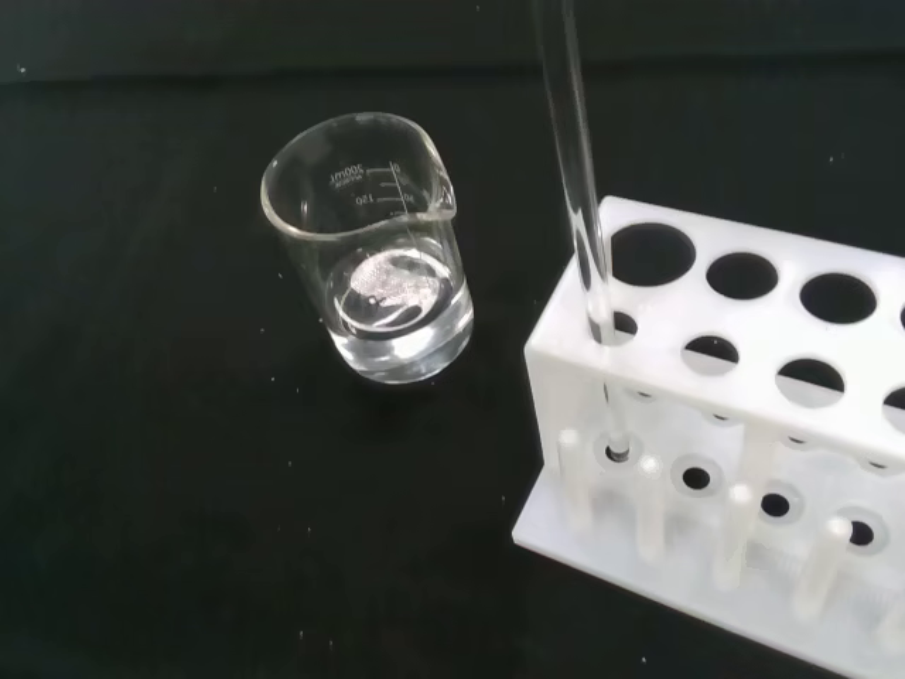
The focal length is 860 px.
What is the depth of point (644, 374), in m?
0.258
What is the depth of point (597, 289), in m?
0.251
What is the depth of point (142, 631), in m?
0.332
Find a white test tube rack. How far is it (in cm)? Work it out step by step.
Location: (750, 515)
Edges: (693, 615), (772, 231)
Size in the image = √((772 - 693)² + (615 - 231)²) = 392 px
Physical size ≈ 13.2 cm
Distance from the camera = focal length × physical size / size in the image = 860 × 13.2 / 392 = 29.0 cm
